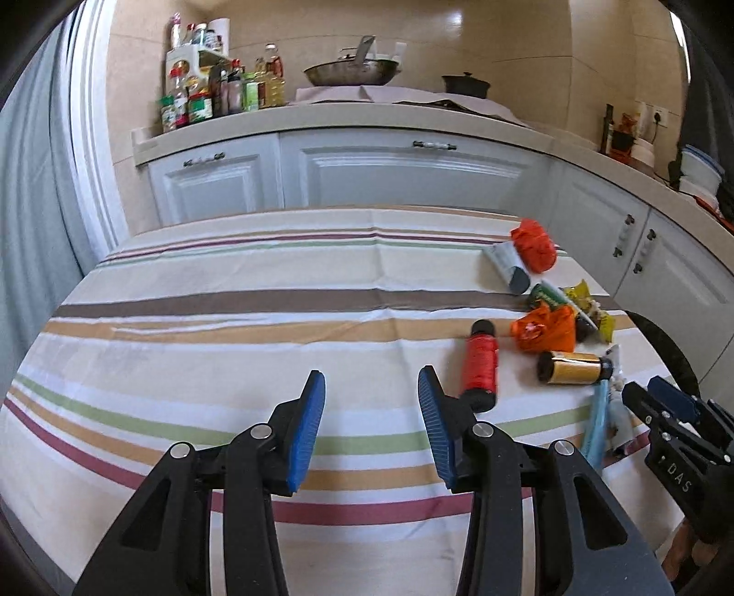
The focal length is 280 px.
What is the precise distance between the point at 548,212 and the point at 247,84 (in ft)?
3.462

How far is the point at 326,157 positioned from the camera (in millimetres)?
635

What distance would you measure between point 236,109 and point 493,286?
2.544 ft

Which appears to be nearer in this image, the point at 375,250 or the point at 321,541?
the point at 321,541

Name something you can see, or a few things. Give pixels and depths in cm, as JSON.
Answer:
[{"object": "pot", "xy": [466, 84], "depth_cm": 72.0}, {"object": "red bottle", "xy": [479, 372], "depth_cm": 16.1}, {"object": "pan", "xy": [350, 71], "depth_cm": 61.6}]

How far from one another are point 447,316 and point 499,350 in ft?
0.172

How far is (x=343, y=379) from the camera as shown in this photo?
7.06 inches

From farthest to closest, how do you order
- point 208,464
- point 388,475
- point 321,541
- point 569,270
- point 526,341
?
point 569,270 > point 526,341 > point 388,475 > point 321,541 > point 208,464

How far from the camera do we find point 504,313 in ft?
0.780

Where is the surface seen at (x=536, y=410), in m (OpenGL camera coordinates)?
(0.112, -0.070, -0.158)

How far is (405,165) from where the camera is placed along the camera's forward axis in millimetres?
673

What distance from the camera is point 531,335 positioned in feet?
0.608

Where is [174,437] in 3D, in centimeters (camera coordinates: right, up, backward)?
(-12.4, -8.2, -13.1)

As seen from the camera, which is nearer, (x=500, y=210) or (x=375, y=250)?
(x=375, y=250)

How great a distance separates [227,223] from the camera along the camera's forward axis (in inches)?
15.23

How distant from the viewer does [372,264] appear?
0.960ft

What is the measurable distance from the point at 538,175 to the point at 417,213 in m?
0.617

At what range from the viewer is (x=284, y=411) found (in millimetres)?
91
